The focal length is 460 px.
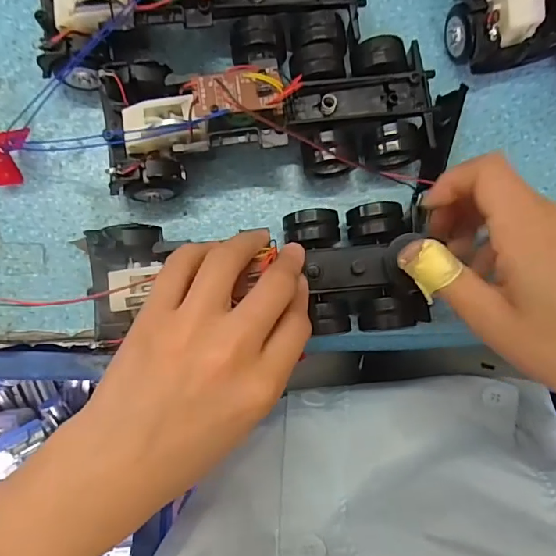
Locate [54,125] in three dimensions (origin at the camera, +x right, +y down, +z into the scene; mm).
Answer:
(-142, -97, 292)

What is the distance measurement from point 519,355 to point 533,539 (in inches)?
4.26

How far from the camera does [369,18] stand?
30.1cm

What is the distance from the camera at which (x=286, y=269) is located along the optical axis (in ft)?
0.734

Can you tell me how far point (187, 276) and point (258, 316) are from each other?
0.121ft

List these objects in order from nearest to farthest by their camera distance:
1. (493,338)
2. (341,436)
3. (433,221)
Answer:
1. (493,338)
2. (433,221)
3. (341,436)

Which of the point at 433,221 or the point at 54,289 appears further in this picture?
the point at 54,289

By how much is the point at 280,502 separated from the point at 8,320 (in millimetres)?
203

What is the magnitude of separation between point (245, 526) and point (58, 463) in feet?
0.389

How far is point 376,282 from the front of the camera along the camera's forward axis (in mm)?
255

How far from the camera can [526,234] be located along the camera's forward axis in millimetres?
195

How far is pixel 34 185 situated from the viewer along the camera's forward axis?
0.947ft

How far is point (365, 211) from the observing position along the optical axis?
266 millimetres

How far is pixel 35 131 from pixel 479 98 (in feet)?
0.933

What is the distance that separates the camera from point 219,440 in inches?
7.56

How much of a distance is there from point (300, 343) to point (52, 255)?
0.561 feet

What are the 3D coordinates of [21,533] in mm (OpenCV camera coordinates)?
(-106, 106, 190)

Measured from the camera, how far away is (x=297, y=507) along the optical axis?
0.296 m

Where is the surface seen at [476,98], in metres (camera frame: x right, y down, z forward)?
(0.129, -0.116, 0.298)

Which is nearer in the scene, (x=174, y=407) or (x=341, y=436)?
(x=174, y=407)

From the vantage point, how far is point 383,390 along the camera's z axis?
1.178 ft

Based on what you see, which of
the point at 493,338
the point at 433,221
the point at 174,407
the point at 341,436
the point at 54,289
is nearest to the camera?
the point at 174,407
